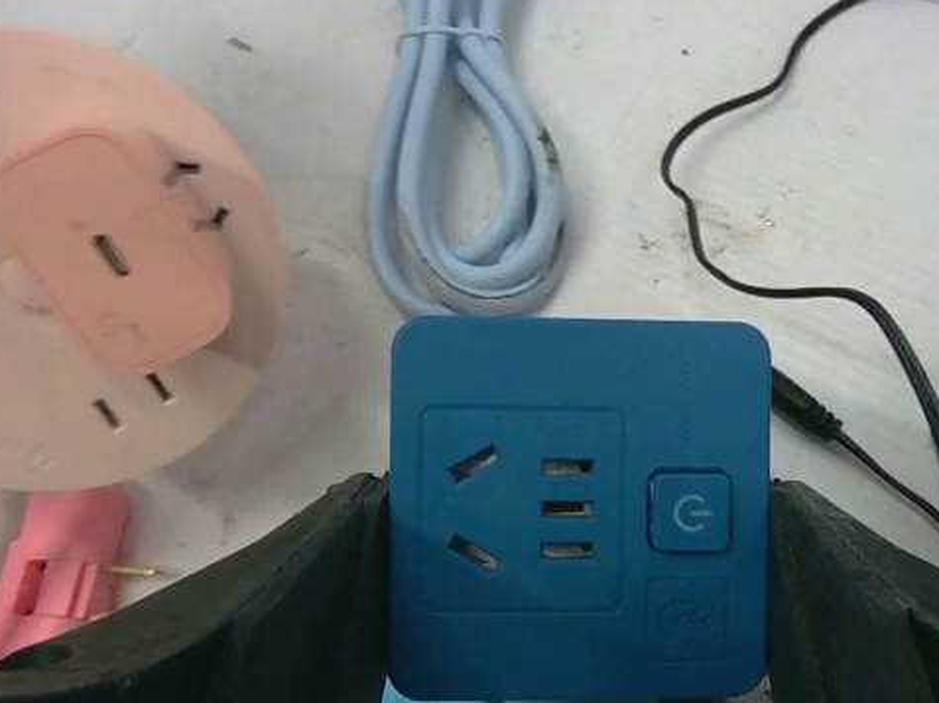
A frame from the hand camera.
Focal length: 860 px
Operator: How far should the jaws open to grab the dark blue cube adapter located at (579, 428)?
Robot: 2.2 inches
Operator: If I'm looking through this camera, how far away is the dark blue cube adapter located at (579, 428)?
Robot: 5.1 inches
